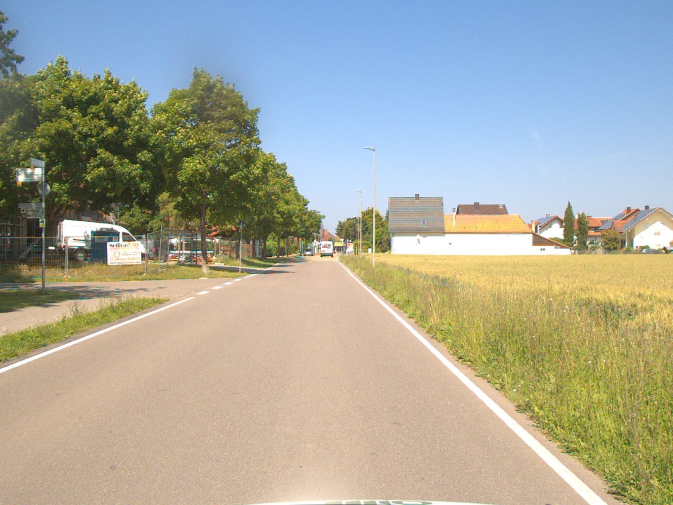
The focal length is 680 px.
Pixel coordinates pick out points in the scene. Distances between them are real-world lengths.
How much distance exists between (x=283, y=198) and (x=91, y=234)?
83.7ft

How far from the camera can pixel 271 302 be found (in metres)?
19.0

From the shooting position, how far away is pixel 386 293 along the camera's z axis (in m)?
21.9

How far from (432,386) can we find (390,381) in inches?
21.0

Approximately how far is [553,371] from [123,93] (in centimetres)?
3040

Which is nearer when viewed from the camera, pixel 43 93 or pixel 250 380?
pixel 250 380

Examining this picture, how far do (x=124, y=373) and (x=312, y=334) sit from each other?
435 centimetres

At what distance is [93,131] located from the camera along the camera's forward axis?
1262 inches

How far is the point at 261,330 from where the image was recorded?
41.2 feet

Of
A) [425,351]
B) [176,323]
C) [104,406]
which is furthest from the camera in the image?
[176,323]

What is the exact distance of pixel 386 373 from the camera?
840 centimetres

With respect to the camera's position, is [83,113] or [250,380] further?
[83,113]

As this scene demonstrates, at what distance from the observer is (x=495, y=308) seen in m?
9.13

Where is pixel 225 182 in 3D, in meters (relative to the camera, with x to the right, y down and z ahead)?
(-6.02, -3.59, 36.82)

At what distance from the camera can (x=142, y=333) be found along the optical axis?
11912mm

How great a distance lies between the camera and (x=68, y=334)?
1147 cm

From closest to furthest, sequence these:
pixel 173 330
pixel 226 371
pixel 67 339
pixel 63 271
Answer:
1. pixel 226 371
2. pixel 67 339
3. pixel 173 330
4. pixel 63 271

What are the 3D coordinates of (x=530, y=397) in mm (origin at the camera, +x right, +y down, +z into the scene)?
(1898, 1354, 6653)

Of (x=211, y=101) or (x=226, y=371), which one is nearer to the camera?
(x=226, y=371)

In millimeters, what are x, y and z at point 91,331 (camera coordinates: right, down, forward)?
(-4371, 1346, 12185)

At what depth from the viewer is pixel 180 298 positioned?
2033 centimetres

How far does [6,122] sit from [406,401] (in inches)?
1175

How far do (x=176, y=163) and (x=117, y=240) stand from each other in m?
5.09
